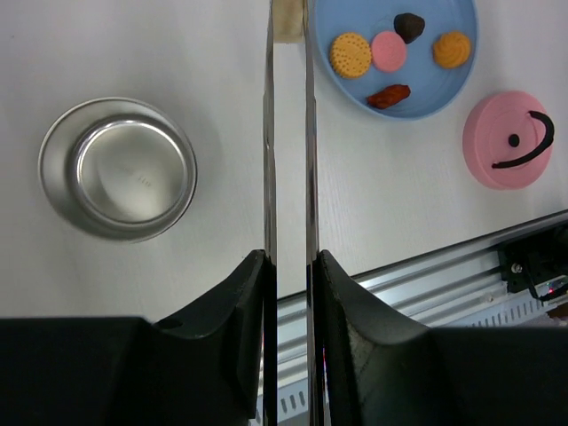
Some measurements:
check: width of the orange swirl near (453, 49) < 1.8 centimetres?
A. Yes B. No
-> B.
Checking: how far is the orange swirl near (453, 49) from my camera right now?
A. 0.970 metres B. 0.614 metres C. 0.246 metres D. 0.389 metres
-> D.
